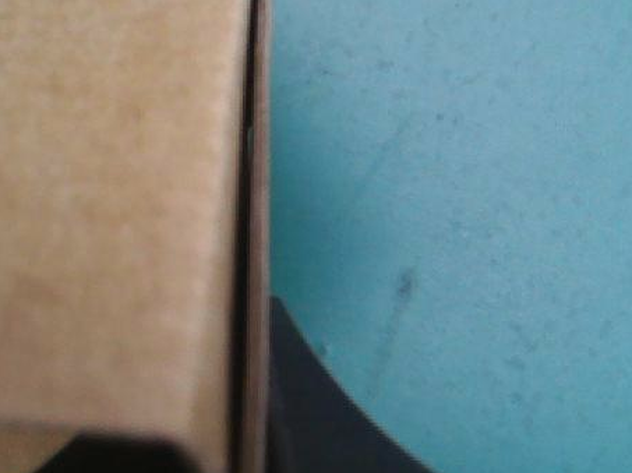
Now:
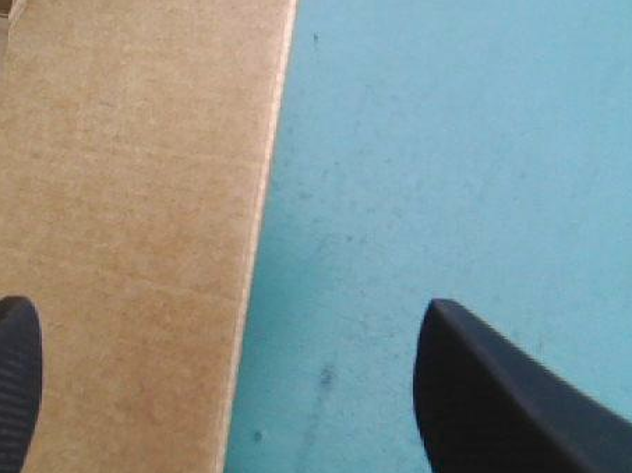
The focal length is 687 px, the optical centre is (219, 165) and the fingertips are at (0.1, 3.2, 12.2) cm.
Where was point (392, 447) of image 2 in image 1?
[485, 368]
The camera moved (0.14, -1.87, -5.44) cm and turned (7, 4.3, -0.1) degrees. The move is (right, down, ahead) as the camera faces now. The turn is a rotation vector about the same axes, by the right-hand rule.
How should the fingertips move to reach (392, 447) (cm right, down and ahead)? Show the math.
In image 1: (485, 368)
Lens distortion: small
With the camera's turn undone = (485, 368) rotated by (-7, -4.3, 0.1) degrees = (437, 457)
Shift in x = 437 - 392 = 45 px
Pixels from centre = 437 - 219 = 218 px
Depth = (focal length * move right - pixels from centre * move ahead) / shift = (687 * 0.14 - 218 * (-5.44)) / 45 = (96.18 - (-1185.92)) / 45 = 1282.1 / 45 = 28.5 cm
Right of the camera: about 7.1 cm
Down from the camera: about 11.5 cm
Offset = (right, down, depth) - fingertips = (7.1, 11.5, 28.5) - (0.1, 3.2, 12.2) = (7.0, 8.3, 16.3) cm
Would closing now pinch that exact spot? no
